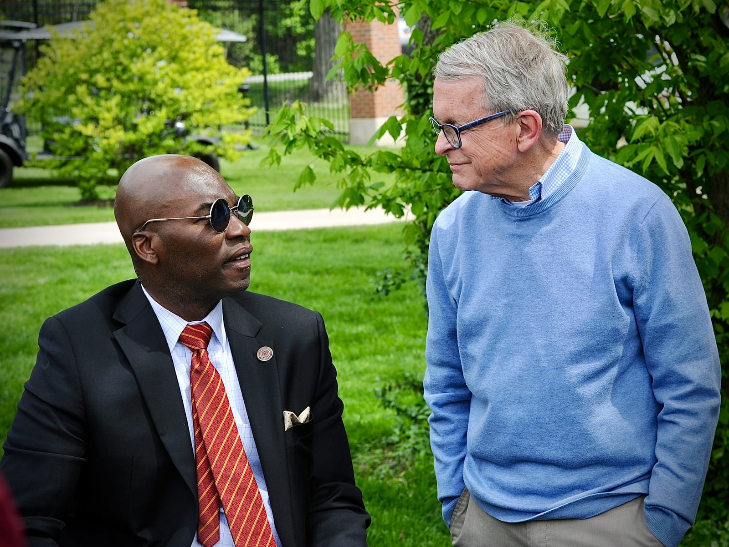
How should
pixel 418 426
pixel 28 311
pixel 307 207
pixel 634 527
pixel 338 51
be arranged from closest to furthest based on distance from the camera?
pixel 634 527
pixel 338 51
pixel 418 426
pixel 28 311
pixel 307 207

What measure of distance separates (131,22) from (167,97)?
1528mm

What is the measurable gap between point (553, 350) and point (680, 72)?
6.77 ft

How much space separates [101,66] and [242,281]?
40.6 ft

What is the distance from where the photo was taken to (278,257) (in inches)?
382

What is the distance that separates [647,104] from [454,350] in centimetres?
188

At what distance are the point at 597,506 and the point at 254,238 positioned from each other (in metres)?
8.90

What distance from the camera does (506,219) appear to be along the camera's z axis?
7.57ft

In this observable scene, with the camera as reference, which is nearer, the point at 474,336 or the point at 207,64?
the point at 474,336

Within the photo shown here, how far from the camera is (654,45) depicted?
3.76m

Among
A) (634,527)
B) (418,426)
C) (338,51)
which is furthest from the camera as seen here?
(418,426)

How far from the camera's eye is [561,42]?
3297mm

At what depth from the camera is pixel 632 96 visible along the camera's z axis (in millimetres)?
3543

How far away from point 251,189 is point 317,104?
11456 millimetres

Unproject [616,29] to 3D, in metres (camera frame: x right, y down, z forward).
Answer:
(1.07, -1.03, 3.43)

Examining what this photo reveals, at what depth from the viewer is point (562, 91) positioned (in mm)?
2260

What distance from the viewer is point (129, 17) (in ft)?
45.2

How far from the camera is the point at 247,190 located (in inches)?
603

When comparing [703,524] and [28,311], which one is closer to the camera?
[703,524]

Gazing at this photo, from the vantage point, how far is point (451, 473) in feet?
8.31

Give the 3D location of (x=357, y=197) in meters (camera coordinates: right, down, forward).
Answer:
(-0.03, -0.37, 3.95)

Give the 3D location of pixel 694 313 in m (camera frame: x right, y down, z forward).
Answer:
(0.87, 0.11, 2.12)
